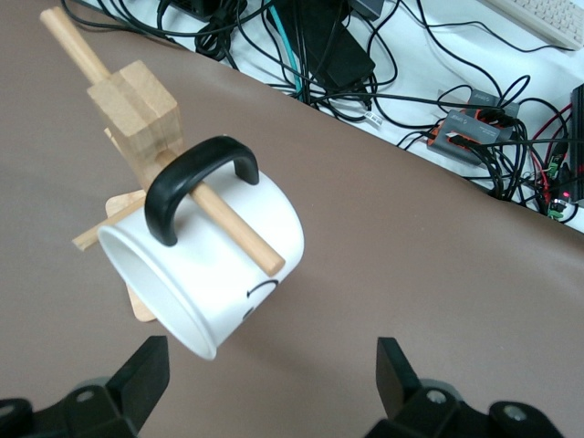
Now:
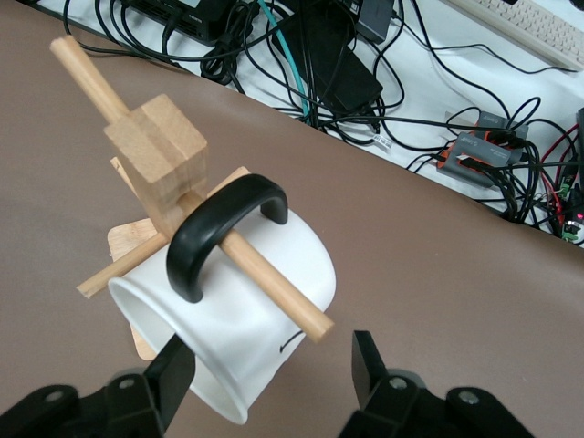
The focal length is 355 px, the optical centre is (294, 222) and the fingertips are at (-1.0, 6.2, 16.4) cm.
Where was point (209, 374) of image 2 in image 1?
[184, 315]
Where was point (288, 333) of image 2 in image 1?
[256, 281]
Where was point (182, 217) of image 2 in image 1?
[159, 171]
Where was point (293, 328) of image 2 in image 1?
[260, 275]
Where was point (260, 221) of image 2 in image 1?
[235, 181]
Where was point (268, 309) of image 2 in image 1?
[237, 257]
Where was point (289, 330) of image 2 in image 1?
[257, 278]
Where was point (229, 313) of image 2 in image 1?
[201, 258]
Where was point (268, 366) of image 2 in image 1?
[237, 309]
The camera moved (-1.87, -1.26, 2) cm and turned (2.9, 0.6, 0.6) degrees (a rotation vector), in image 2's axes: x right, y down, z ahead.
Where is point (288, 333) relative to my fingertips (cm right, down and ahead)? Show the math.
In image 1: (256, 281)
Lens distortion: small
With the camera's turn undone = (256, 281) rotated by (-2.9, -0.6, -0.6) degrees = (253, 300)
Shift in x = 253 - 288 = -35 px
Pixels from centre = 253 - 294 = -41 px
Depth = (focal length × move right - pixels from centre × move ahead) / shift = (355 × (-1.87) - (-41) × 2) / (-35) = (-663.85 - (-82)) / (-35) = -581.85 / (-35) = 16.6 cm
Right of the camera = (x - centre x) × depth / focal length = (288 - 294) × 16.6 / 355 = -0.3 cm
Down from the camera = (y - centre y) × depth / focal length = (333 - 222) × 16.6 / 355 = 5.2 cm
Offset = (right, down, depth) - fingertips = (-0.3, 5.2, 16.6) - (-1.0, 6.2, 16.4) = (0.7, -1.0, 0.2) cm
Between the fingers? yes
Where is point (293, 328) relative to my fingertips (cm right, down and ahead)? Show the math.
In image 1: (260, 275)
Lens distortion: small
With the camera's turn undone = (260, 275) rotated by (-2.9, -0.6, -0.6) degrees = (257, 294)
Shift in x = 257 - 293 = -36 px
Pixels from centre = 257 - 294 = -37 px
Depth = (focal length × move right - pixels from centre × move ahead) / shift = (355 × (-1.87) - (-37) × 2) / (-36) = (-663.85 - (-74)) / (-36) = -589.85 / (-36) = 16.4 cm
Right of the camera = (x - centre x) × depth / focal length = (293 - 294) × 16.4 / 355 = 0.0 cm
Down from the camera = (y - centre y) × depth / focal length = (328 - 222) × 16.4 / 355 = 4.9 cm
Offset = (right, down, depth) - fingertips = (0.0, 4.9, 16.4) - (-1.0, 6.2, 16.4) = (1.0, -1.3, 0.0) cm
Between the fingers? maybe
